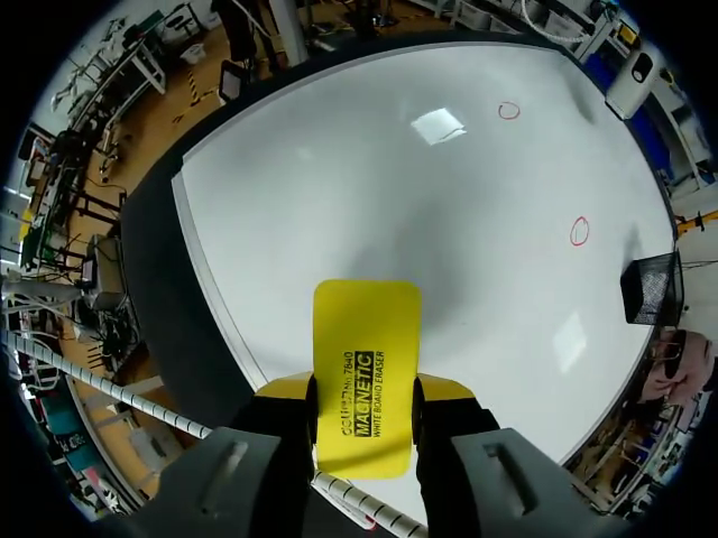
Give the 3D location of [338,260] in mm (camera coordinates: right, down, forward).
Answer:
(-20, -11, 178)

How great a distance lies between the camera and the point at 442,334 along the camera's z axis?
0.171 m

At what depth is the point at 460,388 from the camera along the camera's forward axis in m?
0.082

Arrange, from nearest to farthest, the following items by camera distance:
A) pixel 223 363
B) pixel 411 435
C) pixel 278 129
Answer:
1. pixel 411 435
2. pixel 223 363
3. pixel 278 129

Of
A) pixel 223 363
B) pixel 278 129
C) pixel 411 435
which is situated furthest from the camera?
pixel 278 129

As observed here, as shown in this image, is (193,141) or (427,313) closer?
(427,313)

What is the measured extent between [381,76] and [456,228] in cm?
19.6

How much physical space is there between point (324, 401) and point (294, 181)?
171 mm

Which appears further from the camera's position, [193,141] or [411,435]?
[193,141]

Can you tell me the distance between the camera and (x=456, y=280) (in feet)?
0.574

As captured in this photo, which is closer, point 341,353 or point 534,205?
point 341,353

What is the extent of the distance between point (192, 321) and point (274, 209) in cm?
13.1

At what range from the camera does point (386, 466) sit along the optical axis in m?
0.083

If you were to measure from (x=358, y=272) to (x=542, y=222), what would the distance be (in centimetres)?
18.4

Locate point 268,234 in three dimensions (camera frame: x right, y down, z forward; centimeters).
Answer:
(-7.9, -3.3, 18.2)

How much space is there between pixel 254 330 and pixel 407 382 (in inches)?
5.39

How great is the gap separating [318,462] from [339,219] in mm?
164

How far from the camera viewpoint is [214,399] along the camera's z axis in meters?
0.169

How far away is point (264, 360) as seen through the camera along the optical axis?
172 millimetres

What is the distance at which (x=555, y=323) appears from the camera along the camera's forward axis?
0.552 feet

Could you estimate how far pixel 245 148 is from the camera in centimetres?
19.2

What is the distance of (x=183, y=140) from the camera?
0.200 meters

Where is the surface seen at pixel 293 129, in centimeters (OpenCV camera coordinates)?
(-7.0, -14.2, 19.2)
